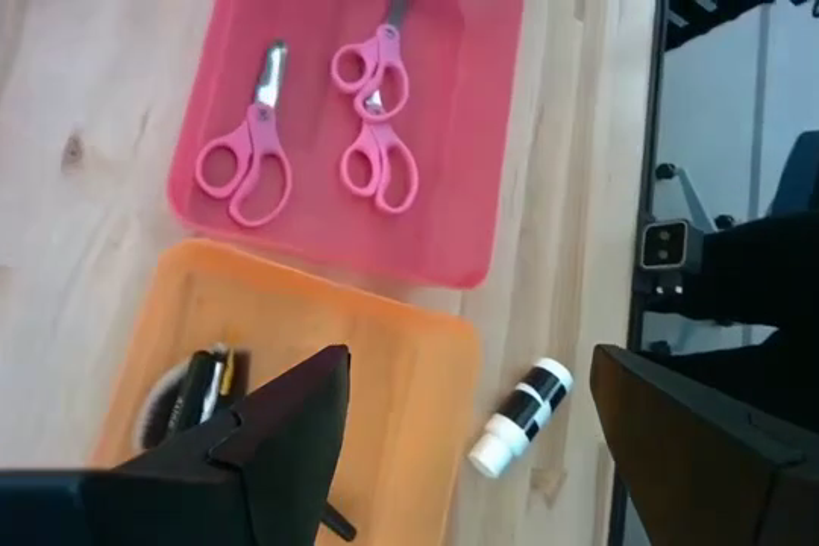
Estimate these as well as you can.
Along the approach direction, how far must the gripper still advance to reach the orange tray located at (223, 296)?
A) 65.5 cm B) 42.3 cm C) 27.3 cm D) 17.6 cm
D
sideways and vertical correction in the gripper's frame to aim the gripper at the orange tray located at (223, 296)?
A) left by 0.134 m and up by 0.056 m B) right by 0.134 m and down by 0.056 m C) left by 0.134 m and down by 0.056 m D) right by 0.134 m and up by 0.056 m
C
